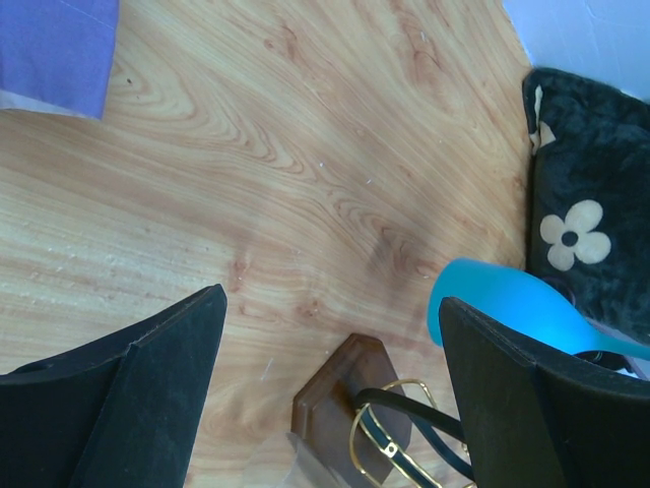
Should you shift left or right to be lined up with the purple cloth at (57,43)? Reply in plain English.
Hmm, left.

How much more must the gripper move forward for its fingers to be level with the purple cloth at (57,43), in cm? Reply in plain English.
11.1cm along the approach axis.

